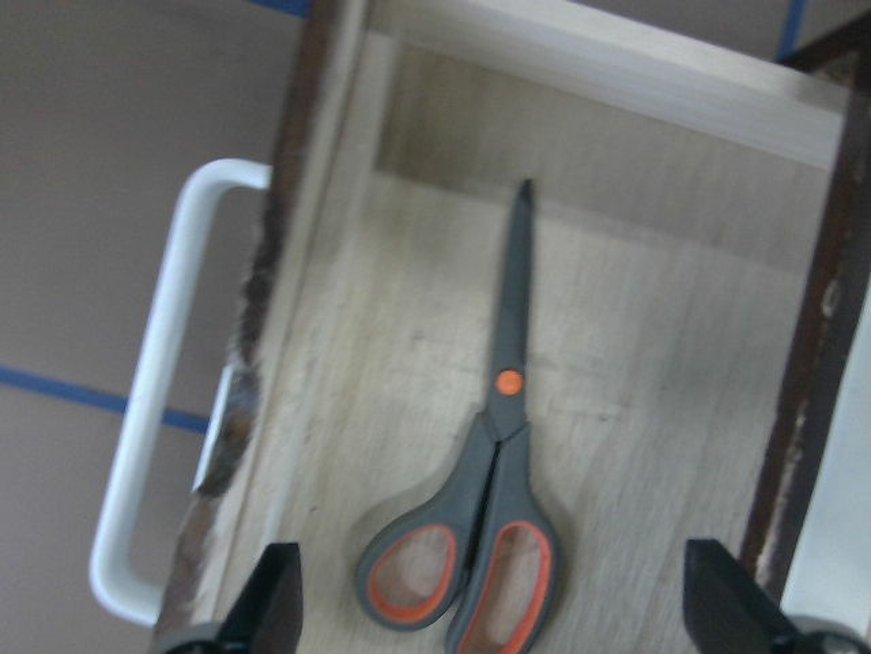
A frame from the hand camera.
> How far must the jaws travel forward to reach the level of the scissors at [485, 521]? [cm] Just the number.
9.3
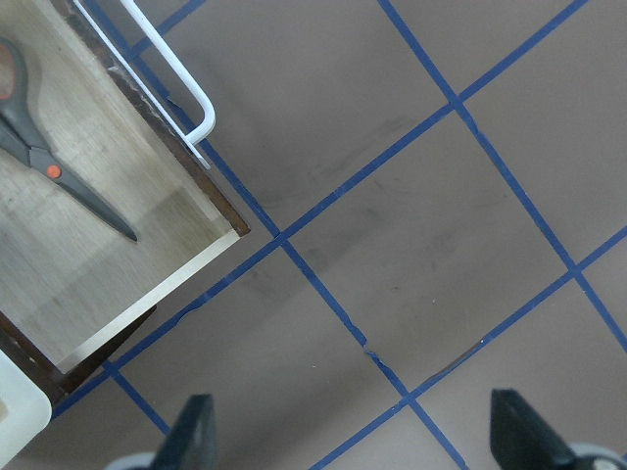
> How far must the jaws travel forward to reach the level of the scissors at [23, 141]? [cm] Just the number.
19.7
